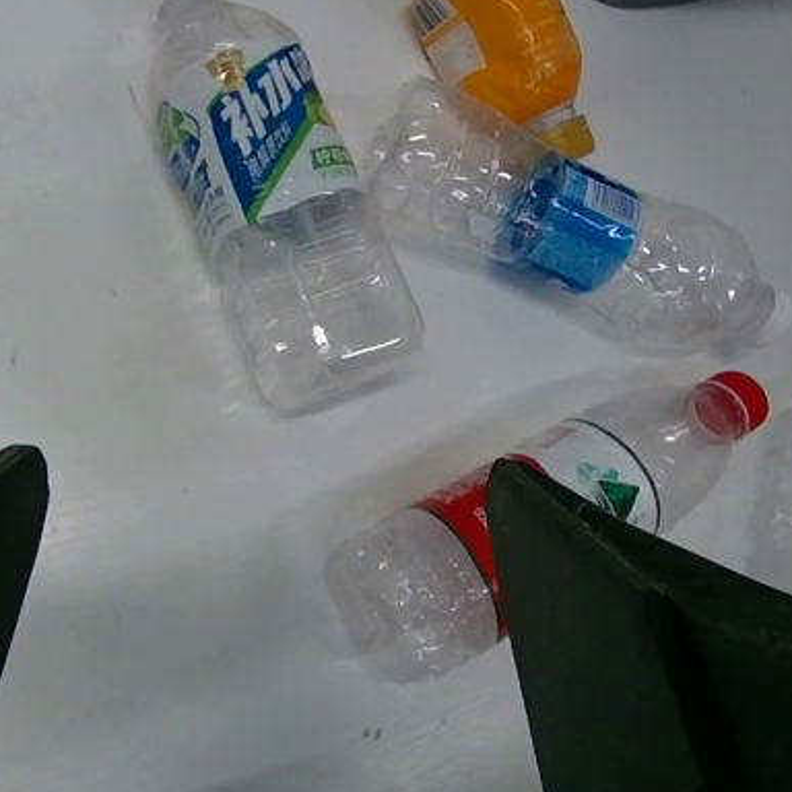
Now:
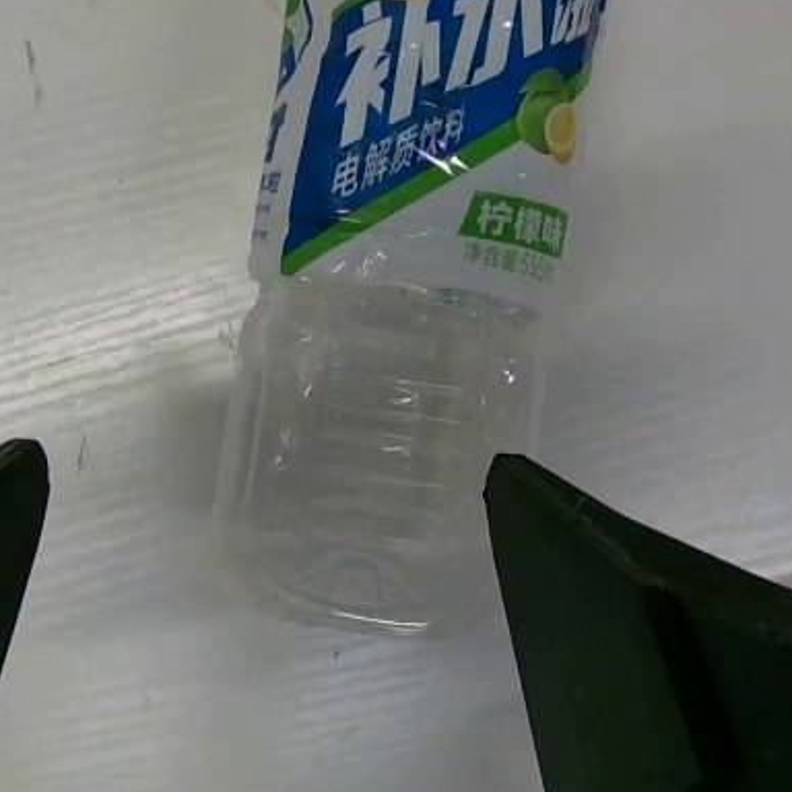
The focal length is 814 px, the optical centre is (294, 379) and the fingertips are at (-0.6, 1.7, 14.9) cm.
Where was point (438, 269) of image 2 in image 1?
[314, 187]
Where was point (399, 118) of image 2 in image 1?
[262, 135]
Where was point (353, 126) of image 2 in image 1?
[245, 147]
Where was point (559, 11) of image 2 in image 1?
[299, 69]
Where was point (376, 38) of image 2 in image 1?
[234, 109]
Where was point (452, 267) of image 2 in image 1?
[319, 183]
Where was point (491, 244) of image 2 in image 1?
[329, 168]
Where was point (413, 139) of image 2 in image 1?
[273, 141]
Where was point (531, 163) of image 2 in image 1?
[323, 131]
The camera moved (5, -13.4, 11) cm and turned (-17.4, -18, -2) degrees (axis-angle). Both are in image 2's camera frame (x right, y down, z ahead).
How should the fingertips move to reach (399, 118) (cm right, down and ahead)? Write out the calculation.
In image 1: (262, 135)
Lens distortion: small
Without the rotation = (262, 135) rotated by (17.4, 18, 2) degrees = (558, -189)
Disparity in y = -189 - 118 = -307 px
Pixels from centre = -189 - 379 = -568 px
Depth = (focal length * move down - pixels from centre * move ahead) / disparity = (814 * (-13.4) - (-568) * 11) / (-307) = (-10907.6 - (-6248)) / (-307) = -4659.6 / (-307) = 15.2 cm
Right of the camera = (x - centre x) * depth / focal length = (399 - 294) * 15.2 / 814 = 2.0 cm
Down from the camera = (y - centre y) * depth / focal length = (118 - 379) * 15.2 / 814 = -4.9 cm
From the fingertips = (right, down, depth) - fingertips = (2.0, -4.9, 15.2) - (-0.6, 1.7, 14.9) = (2.6, -6.6, 0.3) cm
Would closing now pinch that exact spot? no
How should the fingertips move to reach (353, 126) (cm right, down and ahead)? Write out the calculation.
In image 1: (245, 147)
Lens distortion: small
Without the rotation = (245, 147) rotated by (17.4, 18, 2) degrees = (535, -170)
Disparity in y = -170 - 126 = -296 px
Pixels from centre = -170 - 379 = -549 px
Depth = (focal length * move down - pixels from centre * move ahead) / disparity = (814 * (-13.4) - (-549) * 11) / (-296) = (-10907.6 - (-6039)) / (-296) = -4868.6 / (-296) = 16.4 cm
Right of the camera = (x - centre x) * depth / focal length = (353 - 294) * 16.4 / 814 = 1.2 cm
Down from the camera = (y - centre y) * depth / focal length = (126 - 379) * 16.4 / 814 = -5.1 cm
From the fingertips = (right, down, depth) - fingertips = (1.2, -5.1, 16.4) - (-0.6, 1.7, 14.9) = (1.8, -6.8, 1.5) cm
Would closing now pinch that exact spot? no
